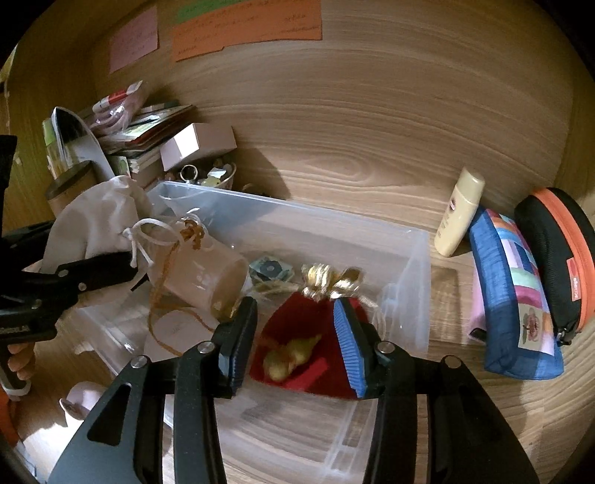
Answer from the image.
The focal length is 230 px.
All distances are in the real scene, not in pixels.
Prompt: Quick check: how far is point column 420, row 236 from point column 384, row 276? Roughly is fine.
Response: 5 centimetres

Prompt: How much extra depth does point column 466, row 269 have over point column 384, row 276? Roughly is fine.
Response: 3 centimetres

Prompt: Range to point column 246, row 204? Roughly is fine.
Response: 19 centimetres

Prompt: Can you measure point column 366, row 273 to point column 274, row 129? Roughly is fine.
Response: 20 centimetres

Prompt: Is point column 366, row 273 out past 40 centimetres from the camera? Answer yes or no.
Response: No

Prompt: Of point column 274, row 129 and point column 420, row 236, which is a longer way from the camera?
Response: Point column 274, row 129

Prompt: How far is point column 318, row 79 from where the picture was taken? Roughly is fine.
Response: 20 centimetres

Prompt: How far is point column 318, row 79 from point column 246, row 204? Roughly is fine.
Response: 16 centimetres

